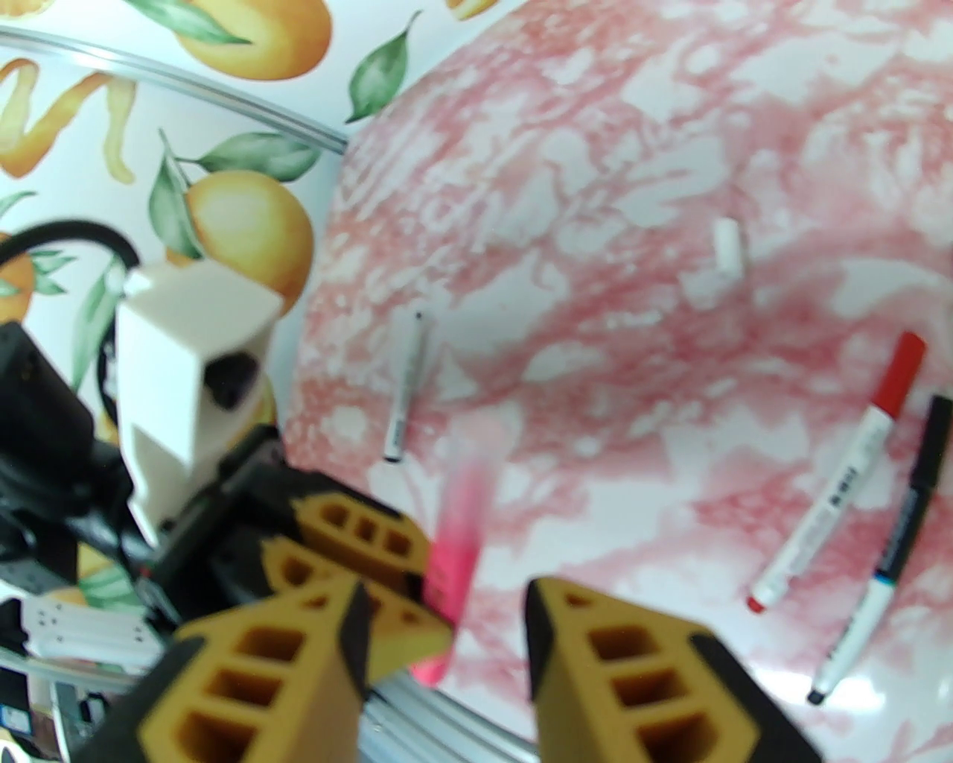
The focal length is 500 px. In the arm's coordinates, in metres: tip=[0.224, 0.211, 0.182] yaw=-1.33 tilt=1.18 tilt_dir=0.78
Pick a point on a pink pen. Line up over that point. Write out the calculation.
Pink pen: at (461, 515)
Going straight down, the gripper lands at: (742, 558)
Error right in the picture ≈ -0.018 m
Error up in the picture ≈ 0.023 m
Picture right, in the arm's axes = (cos(yaw), sin(yaw)) = (cos(-1.33), sin(-1.33)) = (0.238, -0.971)
Picture up, in the arm's axes = (-sin(yaw), cos(yaw)) = (0.971, 0.238)
Move = error right × picture right + error up × picture up = -0.018 × (0.238, -0.971) + 0.023 × (0.971, 0.238) = (0.018, 0.023) m
New position = tip + move = (0.224, 0.211) + (0.018, 0.023) = (0.242, 0.234) m
Distance to move = √(0.018² + 0.023²) = 0.029 m
Lined up already (within 0.02 m)? 0.029 ≥ 0.02, so no
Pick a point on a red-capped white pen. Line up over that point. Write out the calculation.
Red-capped white pen: at (840, 484)
Going straight down, the gripper lands at: (742, 558)
Error right in the picture ≈ 0.058 m
Error up in the picture ≈ 0.022 m
Picture right, in the arm's axes = (cos(yaw), sin(yaw)) = (cos(-1.33), sin(-1.33)) = (0.238, -0.971)
Picture up, in the arm's axes = (-sin(yaw), cos(yaw)) = (0.971, 0.238)
Move = error right × picture right + error up × picture up = 0.058 × (0.238, -0.971) + 0.022 × (0.971, 0.238) = (0.035, -0.051) m
New position = tip + move = (0.224, 0.211) + (0.035, -0.051) = (0.259, 0.160) m
Distance to move = √(0.035² + (-0.051)²) = 0.062 m
Lined up already (within 0.02 m)? 0.062 ≥ 0.02, so no
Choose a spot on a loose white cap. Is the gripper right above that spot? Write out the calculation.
Loose white cap: at (727, 250)
Going straight down, the gripper lands at: (742, 558)
Error right in the picture ≈ 0.030 m, ignoring height (the point only appears left of the landing spot because of the viewpoint)
Error up in the picture ≈ 0.152 m
Picture right, in the arm's axes = (cos(yaw), sin(yaw)) = (cos(-1.33), sin(-1.33)) = (0.238, -0.971)
Picture up, in the arm's axes = (-sin(yaw), cos(yaw)) = (0.971, 0.238)
Move = error right × picture right + error up × picture up = 0.030 × (0.238, -0.971) + 0.152 × (0.971, 0.238) = (0.155, 0.007) m
New position = tip + move = (0.224, 0.211) + (0.155, 0.007) = (0.379, 0.218) m
Distance to move = √(0.155² + 0.007²) = 0.155 m
Lined up (within 0.02 m)? 0.155 ≥ 0.02, so no
